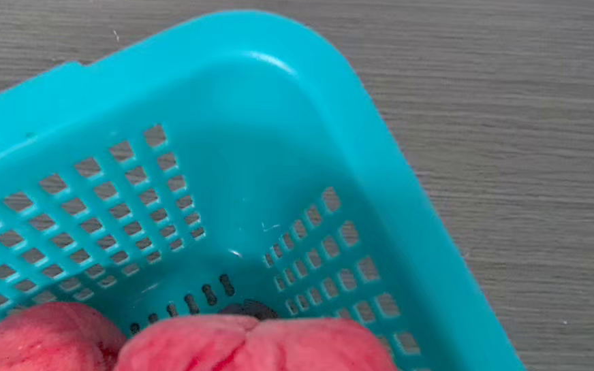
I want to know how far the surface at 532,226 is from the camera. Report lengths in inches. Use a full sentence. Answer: The estimated depth of the surface at 532,226 from the camera is 9.0 inches.
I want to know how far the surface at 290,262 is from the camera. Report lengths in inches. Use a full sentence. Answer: The estimated depth of the surface at 290,262 from the camera is 6.8 inches.
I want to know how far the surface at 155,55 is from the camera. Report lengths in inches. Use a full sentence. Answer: The estimated depth of the surface at 155,55 from the camera is 4.4 inches.
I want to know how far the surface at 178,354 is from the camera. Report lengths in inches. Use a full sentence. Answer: The estimated depth of the surface at 178,354 from the camera is 2.8 inches.
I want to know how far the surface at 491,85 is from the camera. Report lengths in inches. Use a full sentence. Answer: The estimated depth of the surface at 491,85 from the camera is 9.8 inches.
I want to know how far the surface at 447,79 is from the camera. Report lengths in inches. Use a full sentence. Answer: The estimated depth of the surface at 447,79 from the camera is 9.7 inches.
